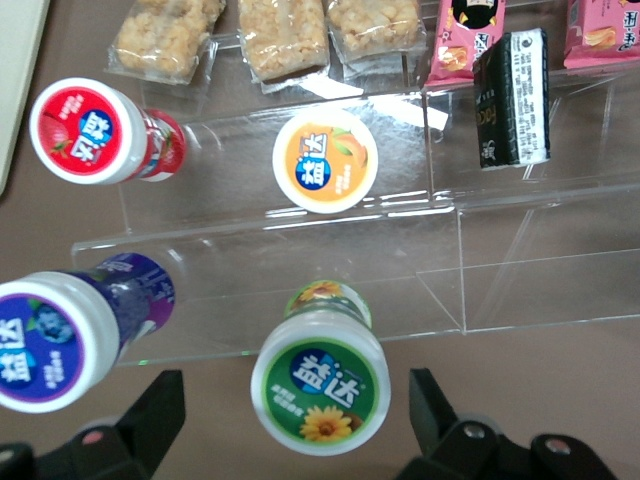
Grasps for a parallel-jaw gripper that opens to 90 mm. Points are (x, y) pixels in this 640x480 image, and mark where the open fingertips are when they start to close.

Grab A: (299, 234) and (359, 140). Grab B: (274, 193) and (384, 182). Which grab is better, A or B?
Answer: B

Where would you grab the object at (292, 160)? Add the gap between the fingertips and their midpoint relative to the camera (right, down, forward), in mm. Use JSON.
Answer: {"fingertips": [[270, 195], [384, 131]], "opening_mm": 76, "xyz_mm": [1, -45, 226]}

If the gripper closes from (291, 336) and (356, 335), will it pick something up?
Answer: No

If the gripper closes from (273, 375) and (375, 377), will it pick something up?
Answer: No

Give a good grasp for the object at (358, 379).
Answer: [[241, 350], [407, 369]]

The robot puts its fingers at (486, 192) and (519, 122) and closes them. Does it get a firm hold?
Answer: No

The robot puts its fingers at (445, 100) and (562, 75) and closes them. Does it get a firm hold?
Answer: Yes

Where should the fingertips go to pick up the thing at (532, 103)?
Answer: [[483, 40], [529, 173]]

